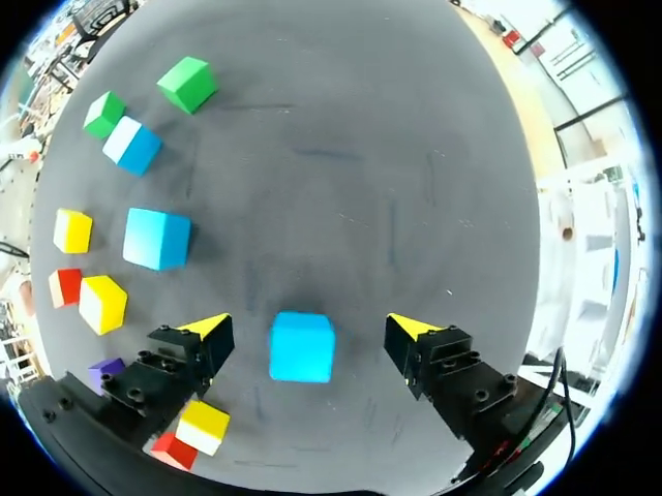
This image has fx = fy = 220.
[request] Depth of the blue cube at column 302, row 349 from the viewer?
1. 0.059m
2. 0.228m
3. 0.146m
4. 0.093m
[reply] 4
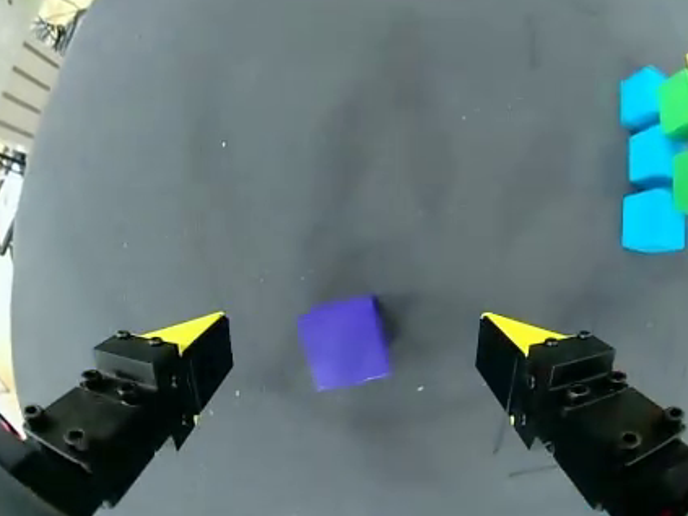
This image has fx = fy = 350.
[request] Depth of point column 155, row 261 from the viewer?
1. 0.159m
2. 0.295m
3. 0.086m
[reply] 1
